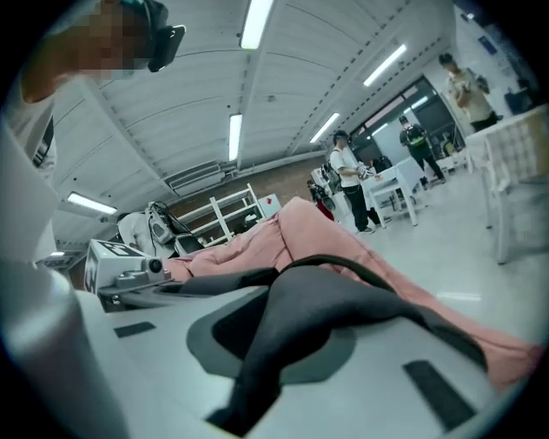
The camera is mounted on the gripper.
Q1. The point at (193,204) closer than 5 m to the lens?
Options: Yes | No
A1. Yes

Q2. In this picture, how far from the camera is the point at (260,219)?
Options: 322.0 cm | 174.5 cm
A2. 322.0 cm

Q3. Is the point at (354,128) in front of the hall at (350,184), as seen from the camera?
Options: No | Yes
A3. No

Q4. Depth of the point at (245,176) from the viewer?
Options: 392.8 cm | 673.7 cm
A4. 392.8 cm

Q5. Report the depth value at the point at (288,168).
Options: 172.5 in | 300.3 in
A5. 172.5 in

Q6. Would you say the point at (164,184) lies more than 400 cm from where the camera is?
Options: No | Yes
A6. No

